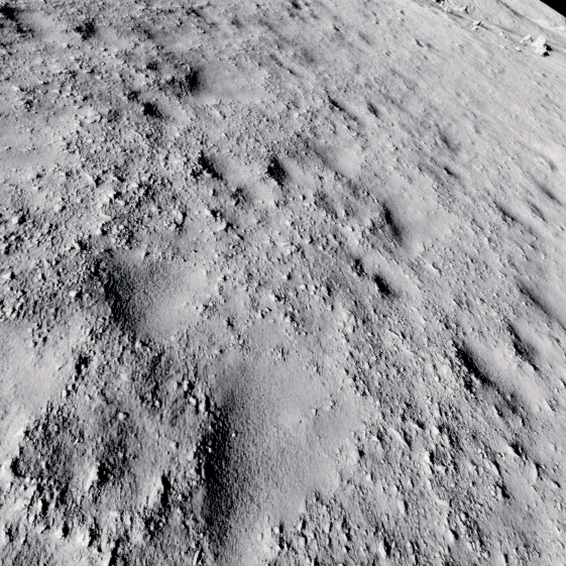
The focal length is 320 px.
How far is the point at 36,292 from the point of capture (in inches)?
103

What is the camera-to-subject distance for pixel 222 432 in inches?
101

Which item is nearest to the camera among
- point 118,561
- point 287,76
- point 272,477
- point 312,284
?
point 118,561

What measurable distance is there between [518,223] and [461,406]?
15.2 feet

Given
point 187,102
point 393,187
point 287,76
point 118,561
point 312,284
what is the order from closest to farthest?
point 118,561
point 312,284
point 187,102
point 393,187
point 287,76

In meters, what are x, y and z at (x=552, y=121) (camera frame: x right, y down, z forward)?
(8.83, -5.32, 10.60)

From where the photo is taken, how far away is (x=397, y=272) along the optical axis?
442 cm

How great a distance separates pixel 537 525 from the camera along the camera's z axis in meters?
3.09

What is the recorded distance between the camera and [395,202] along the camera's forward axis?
5429mm

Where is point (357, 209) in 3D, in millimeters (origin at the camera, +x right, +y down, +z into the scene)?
(1146, -1144, 4962)

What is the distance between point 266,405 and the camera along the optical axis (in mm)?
2811

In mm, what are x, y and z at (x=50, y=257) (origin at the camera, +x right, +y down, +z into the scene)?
(-2067, -228, 2810)

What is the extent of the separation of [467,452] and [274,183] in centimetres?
387

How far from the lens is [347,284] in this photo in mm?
3997

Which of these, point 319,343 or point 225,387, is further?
point 319,343

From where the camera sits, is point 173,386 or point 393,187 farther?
point 393,187

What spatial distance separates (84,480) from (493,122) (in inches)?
472

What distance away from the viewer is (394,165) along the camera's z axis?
242 inches

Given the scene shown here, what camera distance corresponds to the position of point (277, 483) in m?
2.52

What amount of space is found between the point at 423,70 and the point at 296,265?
10.4m

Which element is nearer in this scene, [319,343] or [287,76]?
[319,343]

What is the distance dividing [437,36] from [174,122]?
1474 cm

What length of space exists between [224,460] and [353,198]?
13.3ft
